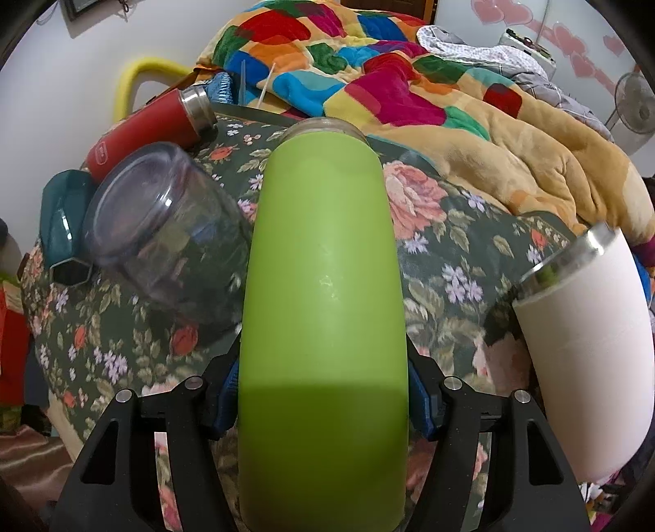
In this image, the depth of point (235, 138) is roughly 19.1 cm.
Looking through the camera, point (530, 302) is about 8.7 cm away.
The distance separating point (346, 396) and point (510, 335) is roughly 12.2 cm.
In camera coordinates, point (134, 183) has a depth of 7.2 cm.
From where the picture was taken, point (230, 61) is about 37.4 cm away.
